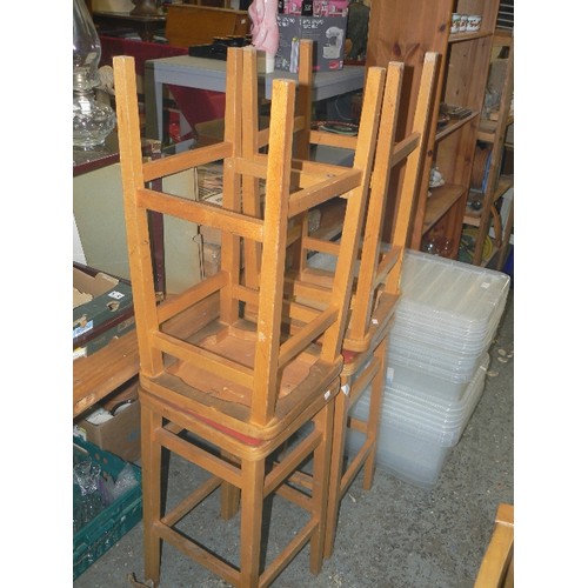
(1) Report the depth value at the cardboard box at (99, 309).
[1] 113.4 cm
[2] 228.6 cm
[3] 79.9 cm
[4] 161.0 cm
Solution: 2
